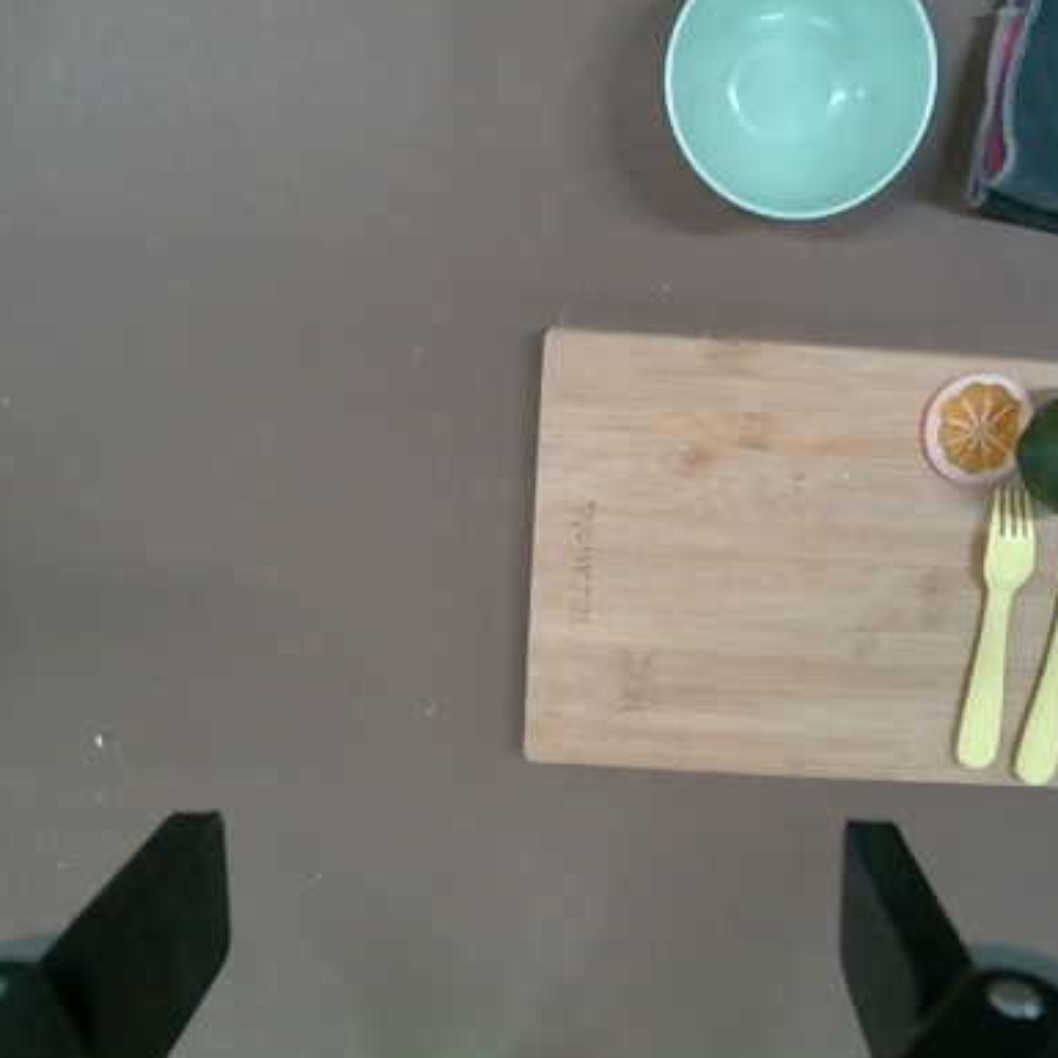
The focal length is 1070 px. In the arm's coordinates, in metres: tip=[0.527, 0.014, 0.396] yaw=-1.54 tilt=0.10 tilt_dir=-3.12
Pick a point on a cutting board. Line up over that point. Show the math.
Cutting board: at (757, 594)
Where the gripper would land: (585, 418)
Gap right in the image: about 0.089 m
Gap up in the image: about -0.096 m
Image right, in the arm's axes = (cos(yaw), sin(yaw)) = (cos(-1.54), sin(-1.54)) = (0.031, -1.000)
Image up, in the arm's axes = (-sin(yaw), cos(yaw)) = (1.000, 0.031)
Move = gap right * image right + gap up * image up = 0.089 * (0.031, -1.000) + (-0.096) * (1.000, 0.031) = (-0.093, -0.092) m
New position = tip + move = (0.527, 0.014) + (-0.093, -0.092) = (0.434, -0.078) m
Distance to move = sqrt((-0.093)^2 + (-0.092)^2) = 0.131 m
Lined up to begin with (within 0.02 m)? 0.131 >= 0.02, so no
